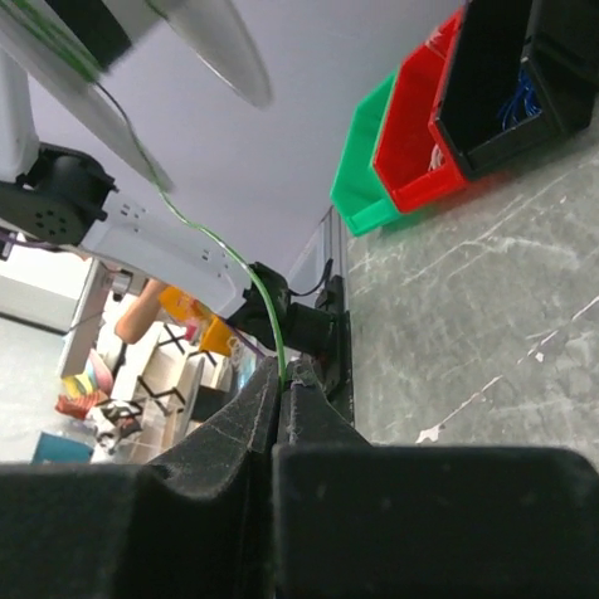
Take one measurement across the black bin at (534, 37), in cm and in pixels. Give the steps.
Real size: about 13.6 cm
Edges: (445, 78), (594, 96)
Size in pixels = sqrt((594 - 445)^2 + (96 - 78)^2) = 150 px
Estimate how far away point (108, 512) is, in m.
0.032
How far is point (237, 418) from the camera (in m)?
0.099
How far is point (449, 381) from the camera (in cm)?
48.2
